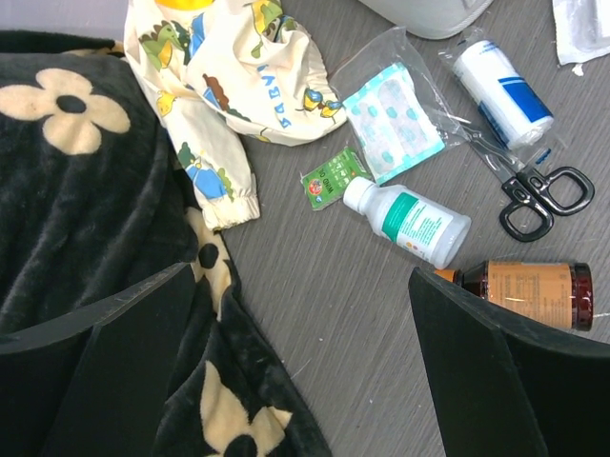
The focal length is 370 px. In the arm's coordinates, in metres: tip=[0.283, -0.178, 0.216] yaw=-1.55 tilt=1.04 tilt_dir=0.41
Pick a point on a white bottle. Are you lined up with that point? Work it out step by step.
White bottle: pixel (410, 222)
Spot straight below the gripper: (430, 259)
Offset right in the picture ≈ -0.002 m
Offset up in the picture ≈ 0.029 m
Picture right, in the arm's axes = (cos(yaw), sin(yaw)) = (cos(-1.55), sin(-1.55)) = (0.021, -1.000)
Picture up, in the arm's axes = (-sin(yaw), cos(yaw)) = (1.000, 0.021)
Move = offset right × picture right + offset up × picture up = -0.002 × (0.021, -1.000) + 0.029 × (1.000, 0.021) = (0.029, 0.003) m
Goal = tip + move = (0.283, -0.178) + (0.029, 0.003) = (0.312, -0.175) m
Distance to move = √(0.029² + 0.003²) = 0.029 m
Lined up (within 0.02 m)? 0.029 ≥ 0.02, so no
